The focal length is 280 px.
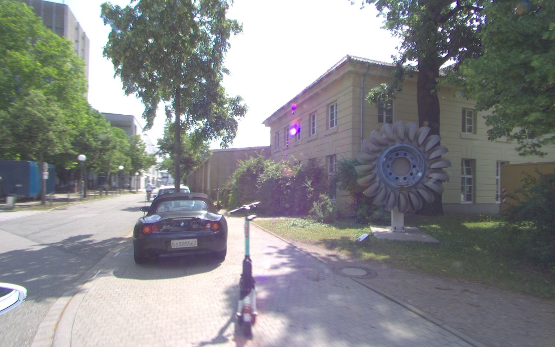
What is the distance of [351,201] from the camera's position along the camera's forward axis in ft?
50.1

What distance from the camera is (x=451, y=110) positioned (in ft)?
58.3

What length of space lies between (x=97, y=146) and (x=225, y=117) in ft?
76.1

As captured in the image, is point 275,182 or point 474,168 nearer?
point 275,182

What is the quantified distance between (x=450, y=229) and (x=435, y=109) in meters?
6.74

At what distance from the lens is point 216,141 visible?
1045 centimetres

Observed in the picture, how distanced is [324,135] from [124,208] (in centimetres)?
1429

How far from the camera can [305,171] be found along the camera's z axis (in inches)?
602

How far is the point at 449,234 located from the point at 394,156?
305 cm

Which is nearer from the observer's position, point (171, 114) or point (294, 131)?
point (171, 114)

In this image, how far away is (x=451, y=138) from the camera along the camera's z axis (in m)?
17.7

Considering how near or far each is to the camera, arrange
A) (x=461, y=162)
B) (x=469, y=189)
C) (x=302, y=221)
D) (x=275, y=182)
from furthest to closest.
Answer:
(x=469, y=189), (x=461, y=162), (x=275, y=182), (x=302, y=221)

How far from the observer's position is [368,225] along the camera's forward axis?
10.5m

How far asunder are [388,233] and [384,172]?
166cm

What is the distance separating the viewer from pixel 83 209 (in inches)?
714

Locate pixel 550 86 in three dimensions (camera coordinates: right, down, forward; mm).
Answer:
(4242, -1374, 4420)

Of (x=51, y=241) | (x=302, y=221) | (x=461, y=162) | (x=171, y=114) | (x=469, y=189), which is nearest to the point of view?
(x=51, y=241)

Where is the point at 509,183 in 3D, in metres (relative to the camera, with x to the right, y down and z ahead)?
(11.67, 0.24, 14.30)

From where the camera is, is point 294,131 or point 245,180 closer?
point 245,180

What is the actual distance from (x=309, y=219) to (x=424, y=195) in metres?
5.37

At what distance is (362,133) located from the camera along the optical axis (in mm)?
15479

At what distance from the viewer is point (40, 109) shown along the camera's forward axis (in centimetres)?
1865

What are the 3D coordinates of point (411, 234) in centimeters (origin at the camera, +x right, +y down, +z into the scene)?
(371, 149, 786)
